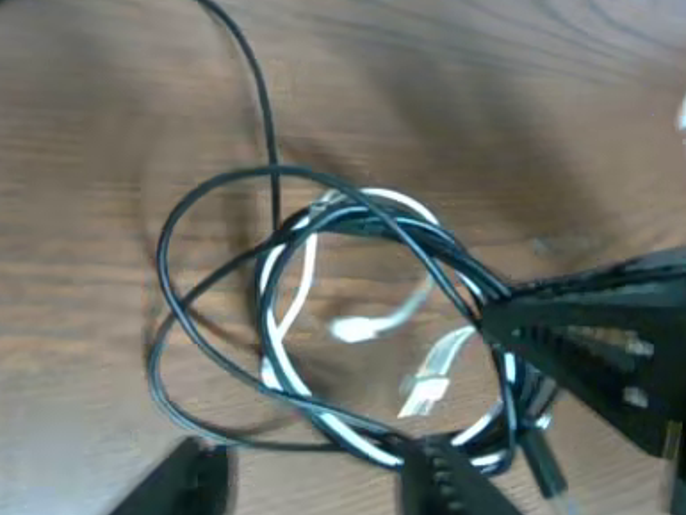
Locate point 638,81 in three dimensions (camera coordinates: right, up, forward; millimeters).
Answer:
(290, 174, 584)

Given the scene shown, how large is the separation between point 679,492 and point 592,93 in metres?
0.44

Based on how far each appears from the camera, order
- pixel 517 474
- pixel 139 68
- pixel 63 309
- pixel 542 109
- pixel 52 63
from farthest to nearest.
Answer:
pixel 542 109 → pixel 517 474 → pixel 139 68 → pixel 52 63 → pixel 63 309

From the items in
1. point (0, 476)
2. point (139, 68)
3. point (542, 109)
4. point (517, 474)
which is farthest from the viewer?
point (542, 109)

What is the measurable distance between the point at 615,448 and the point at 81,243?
0.41 meters

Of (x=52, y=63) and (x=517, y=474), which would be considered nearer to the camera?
(x=52, y=63)

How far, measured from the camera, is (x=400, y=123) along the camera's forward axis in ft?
1.35

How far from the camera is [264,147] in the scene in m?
0.35

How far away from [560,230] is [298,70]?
9.73 inches

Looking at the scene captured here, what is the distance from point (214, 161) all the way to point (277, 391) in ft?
0.45

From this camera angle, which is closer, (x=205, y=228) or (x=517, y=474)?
(x=205, y=228)

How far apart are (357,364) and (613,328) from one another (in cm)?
18.2

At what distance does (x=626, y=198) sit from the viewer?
530mm

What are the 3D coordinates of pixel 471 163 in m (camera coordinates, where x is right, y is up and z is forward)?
(0.096, 0.071, 0.441)

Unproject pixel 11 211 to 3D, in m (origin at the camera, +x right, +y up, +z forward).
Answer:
(-0.162, 0.023, 0.274)

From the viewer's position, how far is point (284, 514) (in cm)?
31.1

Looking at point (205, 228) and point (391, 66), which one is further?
point (391, 66)

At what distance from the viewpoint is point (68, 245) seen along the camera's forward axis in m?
0.28

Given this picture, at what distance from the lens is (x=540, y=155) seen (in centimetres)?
48.4

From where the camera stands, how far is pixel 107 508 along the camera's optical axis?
26.8 centimetres

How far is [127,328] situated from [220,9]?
205 millimetres

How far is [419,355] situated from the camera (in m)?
0.38

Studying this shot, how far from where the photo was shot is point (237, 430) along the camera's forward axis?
0.31 meters
